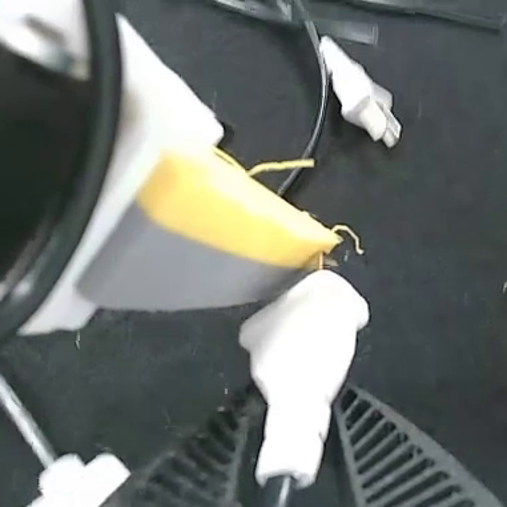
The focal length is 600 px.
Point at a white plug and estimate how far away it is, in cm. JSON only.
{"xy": [300, 339], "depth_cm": 11.4}
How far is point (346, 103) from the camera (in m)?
0.24
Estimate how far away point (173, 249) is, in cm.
8.5
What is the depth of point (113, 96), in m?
0.07
